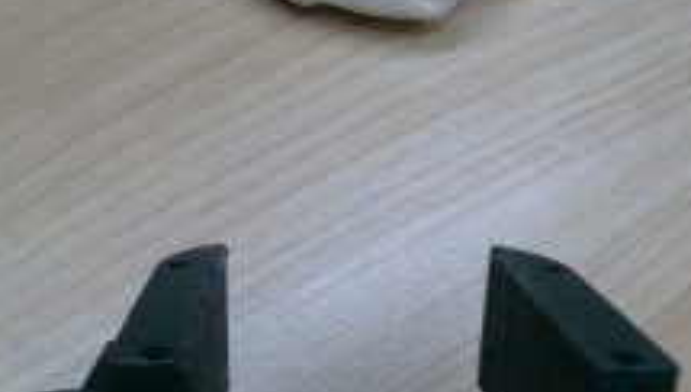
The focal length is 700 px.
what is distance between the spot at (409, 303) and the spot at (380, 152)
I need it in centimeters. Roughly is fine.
4 centimeters

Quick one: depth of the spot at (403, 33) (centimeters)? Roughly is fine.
19 centimeters

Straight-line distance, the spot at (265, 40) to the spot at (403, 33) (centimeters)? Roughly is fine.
4 centimeters

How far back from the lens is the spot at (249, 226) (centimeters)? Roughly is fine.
15 centimeters

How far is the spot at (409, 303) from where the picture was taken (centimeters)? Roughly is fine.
14 centimeters

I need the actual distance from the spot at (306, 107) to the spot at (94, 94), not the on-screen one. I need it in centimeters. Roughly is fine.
5 centimeters

